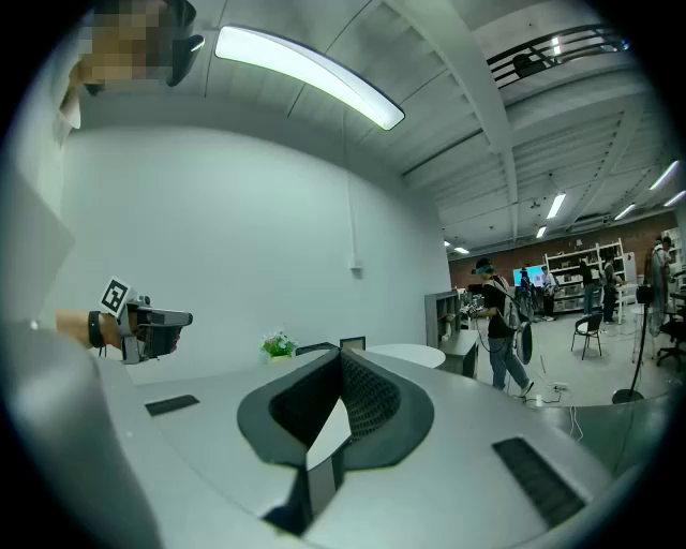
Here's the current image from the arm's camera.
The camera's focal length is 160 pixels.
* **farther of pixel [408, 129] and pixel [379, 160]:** pixel [379, 160]
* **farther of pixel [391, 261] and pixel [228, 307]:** pixel [391, 261]
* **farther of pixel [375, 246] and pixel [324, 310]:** pixel [375, 246]
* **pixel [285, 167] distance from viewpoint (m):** 0.97
